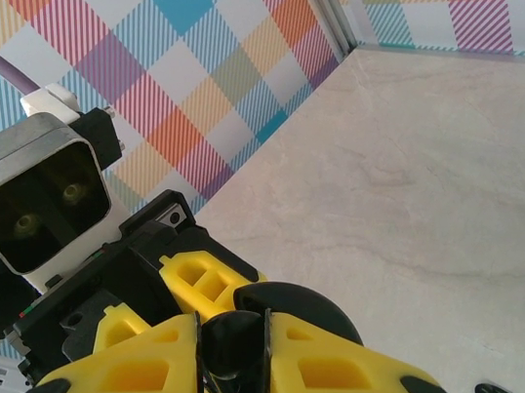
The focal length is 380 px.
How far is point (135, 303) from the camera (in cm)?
16.7
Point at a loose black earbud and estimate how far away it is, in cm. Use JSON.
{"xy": [495, 390], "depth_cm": 33.9}
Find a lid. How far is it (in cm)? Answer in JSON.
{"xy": [314, 302], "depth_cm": 11.0}
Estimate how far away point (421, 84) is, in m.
0.631
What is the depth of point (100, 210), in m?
0.144
